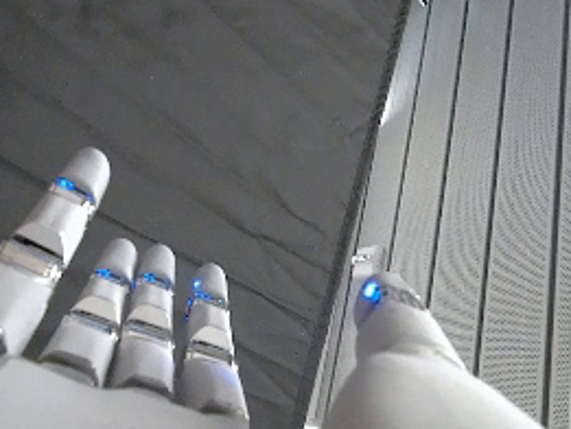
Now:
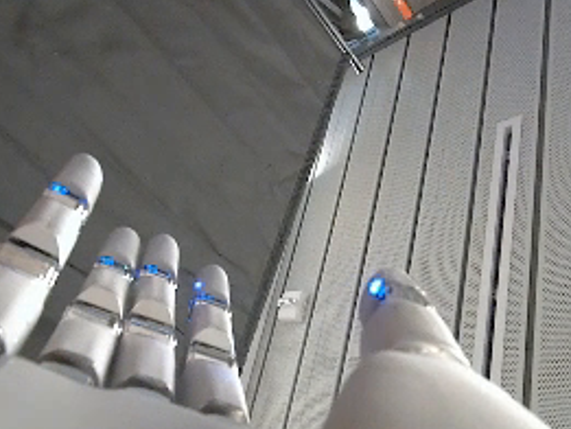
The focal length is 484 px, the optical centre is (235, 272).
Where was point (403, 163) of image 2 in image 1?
[477, 97]
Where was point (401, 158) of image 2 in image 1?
[474, 92]
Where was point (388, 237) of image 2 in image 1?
[465, 181]
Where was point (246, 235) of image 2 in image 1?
[318, 193]
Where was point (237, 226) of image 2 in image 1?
[309, 185]
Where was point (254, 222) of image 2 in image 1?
[327, 179]
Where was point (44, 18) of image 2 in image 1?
[105, 1]
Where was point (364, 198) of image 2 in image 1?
[436, 141]
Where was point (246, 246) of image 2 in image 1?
[319, 204]
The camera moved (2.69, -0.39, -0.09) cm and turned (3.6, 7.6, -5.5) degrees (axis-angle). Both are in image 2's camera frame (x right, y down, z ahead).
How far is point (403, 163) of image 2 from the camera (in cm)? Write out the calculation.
Same point in image 1: (477, 97)
Lens distortion: small, but non-square pixels can throw off triangulation
Depth by eye ≈ 203.2 cm
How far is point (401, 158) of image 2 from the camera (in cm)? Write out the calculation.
Same point in image 1: (474, 92)
Lens distortion: small, but non-square pixels can throw off triangulation
Depth by eye ≈ 205.2 cm
